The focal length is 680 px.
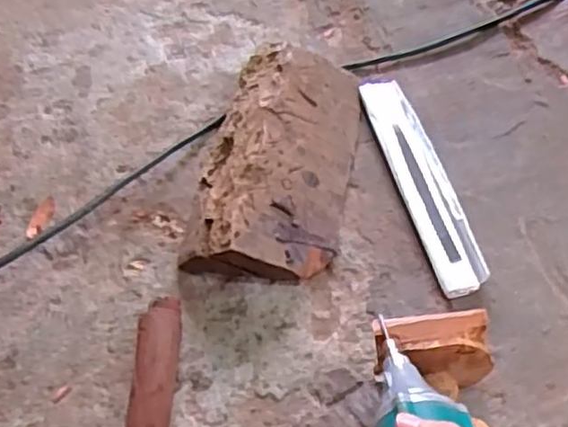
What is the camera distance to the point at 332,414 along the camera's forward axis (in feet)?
1.592

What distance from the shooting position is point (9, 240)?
564 millimetres

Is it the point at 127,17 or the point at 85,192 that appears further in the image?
the point at 127,17

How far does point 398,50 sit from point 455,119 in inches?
3.88

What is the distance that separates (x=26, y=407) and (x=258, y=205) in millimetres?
222

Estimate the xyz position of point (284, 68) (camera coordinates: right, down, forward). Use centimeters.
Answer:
(0.1, -12.4, 58.9)

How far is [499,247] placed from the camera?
0.546 m

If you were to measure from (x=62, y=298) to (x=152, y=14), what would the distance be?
12.46 inches

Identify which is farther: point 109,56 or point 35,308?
point 109,56

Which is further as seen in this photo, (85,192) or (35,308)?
(85,192)

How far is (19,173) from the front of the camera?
597 mm

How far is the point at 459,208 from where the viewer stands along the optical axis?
55.0 centimetres

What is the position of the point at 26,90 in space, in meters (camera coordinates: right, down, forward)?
(-0.241, -0.115, 0.648)

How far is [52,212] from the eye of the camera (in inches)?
22.60

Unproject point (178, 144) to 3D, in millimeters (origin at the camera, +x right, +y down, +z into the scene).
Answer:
(-94, -61, 608)

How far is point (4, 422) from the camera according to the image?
1.586 ft

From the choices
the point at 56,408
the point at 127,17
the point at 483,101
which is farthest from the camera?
the point at 127,17

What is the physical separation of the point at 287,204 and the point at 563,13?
1.122 ft

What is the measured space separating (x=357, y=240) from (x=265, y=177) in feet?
0.303

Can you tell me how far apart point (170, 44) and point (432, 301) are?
0.359 meters

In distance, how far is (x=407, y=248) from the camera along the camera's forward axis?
0.548 metres

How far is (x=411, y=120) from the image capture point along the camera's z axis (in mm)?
603

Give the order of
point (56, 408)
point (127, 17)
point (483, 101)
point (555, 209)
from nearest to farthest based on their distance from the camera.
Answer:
point (56, 408) < point (555, 209) < point (483, 101) < point (127, 17)
